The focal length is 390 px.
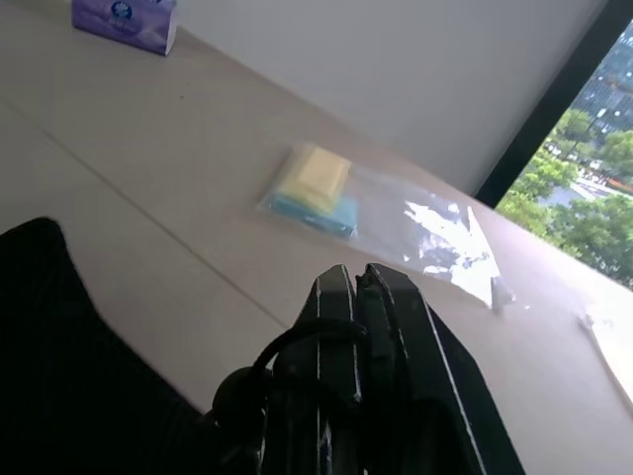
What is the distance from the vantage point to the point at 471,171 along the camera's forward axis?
0.882m

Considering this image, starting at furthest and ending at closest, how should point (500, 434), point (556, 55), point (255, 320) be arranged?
1. point (556, 55)
2. point (255, 320)
3. point (500, 434)

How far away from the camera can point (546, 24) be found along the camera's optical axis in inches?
32.31

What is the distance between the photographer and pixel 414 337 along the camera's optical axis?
0.065 meters

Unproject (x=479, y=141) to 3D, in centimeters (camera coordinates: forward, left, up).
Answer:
(86.5, -37.6, 21.8)

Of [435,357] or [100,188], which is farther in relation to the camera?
[100,188]

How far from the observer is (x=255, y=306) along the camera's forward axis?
26.6cm

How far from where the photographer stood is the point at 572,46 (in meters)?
0.830

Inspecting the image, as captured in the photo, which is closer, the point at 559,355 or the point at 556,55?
the point at 559,355

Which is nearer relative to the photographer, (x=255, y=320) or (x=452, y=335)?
(x=452, y=335)

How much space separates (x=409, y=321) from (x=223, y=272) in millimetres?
228

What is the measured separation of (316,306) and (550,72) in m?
1.010

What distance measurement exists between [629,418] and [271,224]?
1.138 ft

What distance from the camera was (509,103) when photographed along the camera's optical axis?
34.23 inches

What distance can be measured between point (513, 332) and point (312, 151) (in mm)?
277

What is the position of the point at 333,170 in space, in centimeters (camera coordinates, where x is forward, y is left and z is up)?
(41.9, -2.4, 7.2)

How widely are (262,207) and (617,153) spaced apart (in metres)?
1.070

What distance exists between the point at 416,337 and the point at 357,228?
0.317 metres

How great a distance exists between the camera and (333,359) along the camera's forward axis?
63 millimetres

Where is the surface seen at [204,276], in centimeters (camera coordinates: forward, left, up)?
(27.1, 7.4, -2.7)

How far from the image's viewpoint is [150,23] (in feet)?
1.733

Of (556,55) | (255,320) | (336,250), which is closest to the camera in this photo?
(255,320)

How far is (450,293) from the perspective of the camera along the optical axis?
36.9cm
